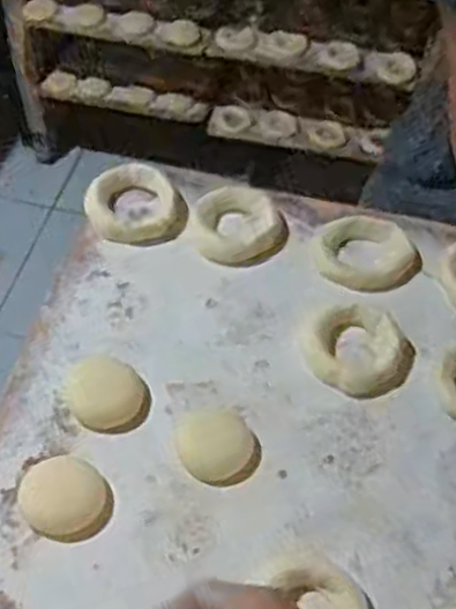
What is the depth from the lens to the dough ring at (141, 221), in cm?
69.8
